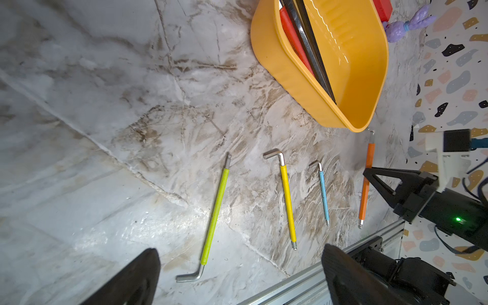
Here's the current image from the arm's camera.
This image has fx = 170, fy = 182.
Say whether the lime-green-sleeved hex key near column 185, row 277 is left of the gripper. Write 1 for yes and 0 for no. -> 1
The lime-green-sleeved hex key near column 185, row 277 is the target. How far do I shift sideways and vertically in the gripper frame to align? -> left by 7.1 centimetres / down by 13.8 centimetres
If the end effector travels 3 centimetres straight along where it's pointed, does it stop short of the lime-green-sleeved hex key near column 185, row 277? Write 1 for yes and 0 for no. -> 1
